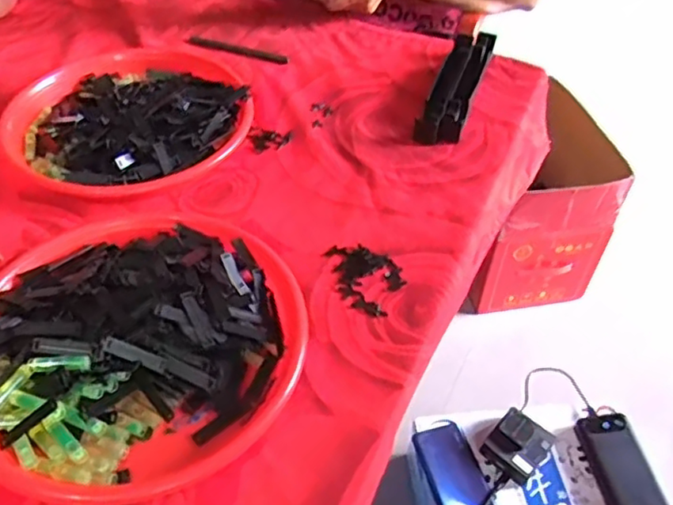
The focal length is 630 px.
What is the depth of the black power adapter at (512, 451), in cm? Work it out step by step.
Endpoints: (537, 423), (499, 469)
True size ≈ 7.9 cm
Size in pixels = √((537 − 499)² + (469 − 423)²) = 60 px
Distance from the camera = focal length × true size ÷ size in pixels = 630 × 7.9 ÷ 60 = 83.0 cm
